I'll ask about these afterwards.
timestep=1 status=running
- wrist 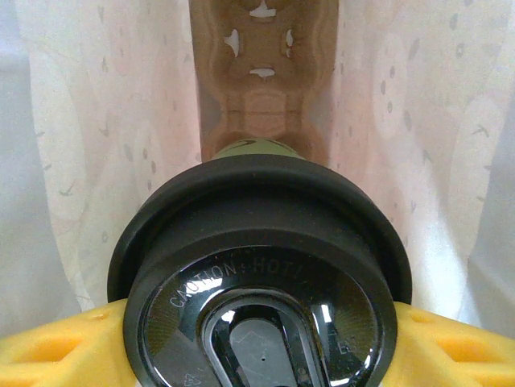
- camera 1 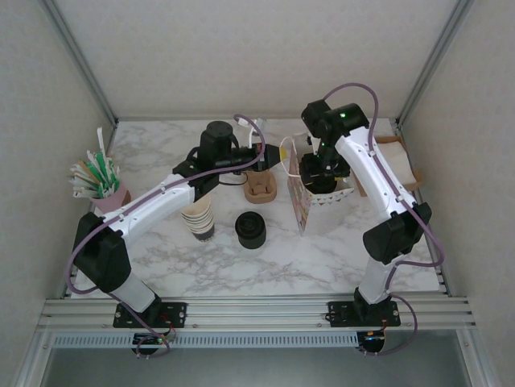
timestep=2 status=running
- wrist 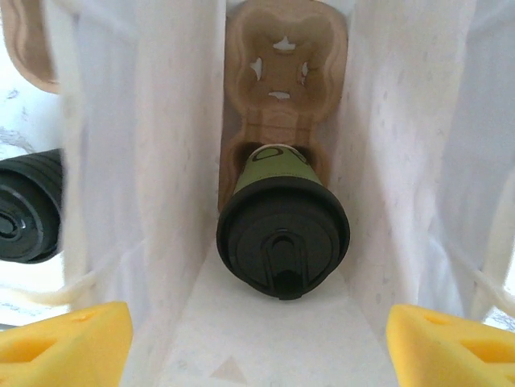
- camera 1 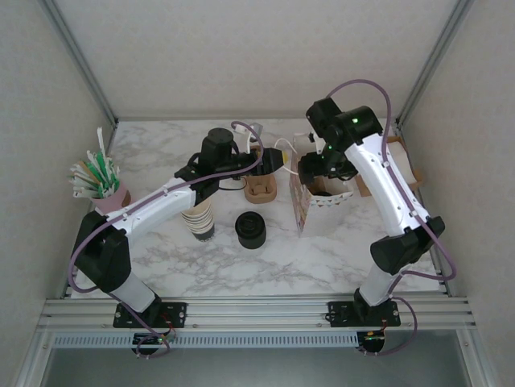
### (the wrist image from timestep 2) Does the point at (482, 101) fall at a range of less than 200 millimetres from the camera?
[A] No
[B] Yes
B

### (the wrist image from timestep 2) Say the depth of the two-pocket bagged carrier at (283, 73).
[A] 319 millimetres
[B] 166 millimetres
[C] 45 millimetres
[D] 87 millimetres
A

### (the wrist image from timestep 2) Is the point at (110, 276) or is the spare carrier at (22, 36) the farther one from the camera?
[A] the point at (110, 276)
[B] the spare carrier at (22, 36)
B

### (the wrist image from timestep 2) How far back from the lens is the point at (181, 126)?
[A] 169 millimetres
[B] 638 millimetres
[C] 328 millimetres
A

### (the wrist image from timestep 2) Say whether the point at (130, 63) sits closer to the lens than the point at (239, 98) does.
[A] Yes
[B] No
A

